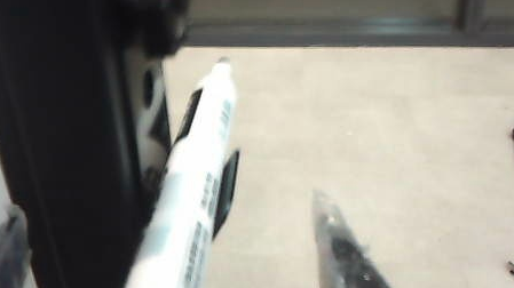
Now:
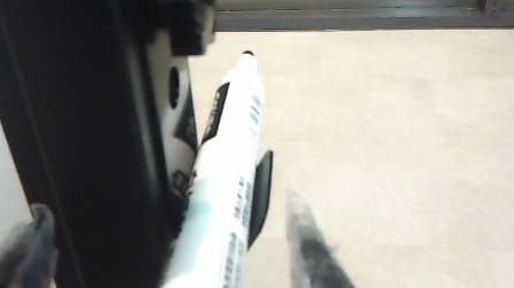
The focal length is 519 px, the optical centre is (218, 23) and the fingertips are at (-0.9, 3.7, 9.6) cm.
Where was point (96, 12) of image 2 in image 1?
[78, 16]
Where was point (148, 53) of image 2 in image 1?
[124, 55]
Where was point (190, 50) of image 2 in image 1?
[161, 52]
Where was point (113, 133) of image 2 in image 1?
[92, 127]
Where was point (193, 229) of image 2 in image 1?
[163, 219]
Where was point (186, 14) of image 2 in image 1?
[157, 21]
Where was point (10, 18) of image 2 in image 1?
[2, 22]
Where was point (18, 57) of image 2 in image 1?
[8, 58]
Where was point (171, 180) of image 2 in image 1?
[144, 175]
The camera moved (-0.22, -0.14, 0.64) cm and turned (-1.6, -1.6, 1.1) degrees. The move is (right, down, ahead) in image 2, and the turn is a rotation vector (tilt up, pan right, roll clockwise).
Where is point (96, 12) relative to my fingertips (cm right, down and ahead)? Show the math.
In image 1: (78, 16)
Lens distortion: small
Corrected for the turn = (78, 16) rotated by (1.6, 1.6, -1.1) degrees = (93, 4)
Disparity in y = 4 - 12 = -8 px, too small to triangulate
Depth by eye ≈ 8.1 cm
Right of the camera = (x - centre x) × depth / focal length = (96 - 218) × 8.1 / 519 = -1.9 cm
Down from the camera = (y - centre y) × depth / focal length = (12 - 23) × 8.1 / 519 = -0.2 cm
Offset = (right, down, depth) - fingertips = (-1.9, -0.2, 8.1) - (-0.9, 3.7, 9.6) = (-1.0, -3.9, -1.5) cm
Between the fingers? no
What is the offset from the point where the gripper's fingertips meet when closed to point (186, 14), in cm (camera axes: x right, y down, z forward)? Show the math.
In image 1: (157, 21)
Lens distortion: small, but there's too little parallax to triangulate reliably
Depth by eye ≈ 9.0 cm
Right of the camera = (x - centre x) × depth / focal length = (186 - 218) × 9.0 / 519 = -0.6 cm
Down from the camera = (y - centre y) × depth / focal length = (14 - 23) × 9.0 / 519 = -0.2 cm
Offset = (right, down, depth) - fingertips = (-0.6, -0.2, 9.0) - (-0.9, 3.7, 9.6) = (0.3, -3.9, -0.6) cm
Between the fingers? no
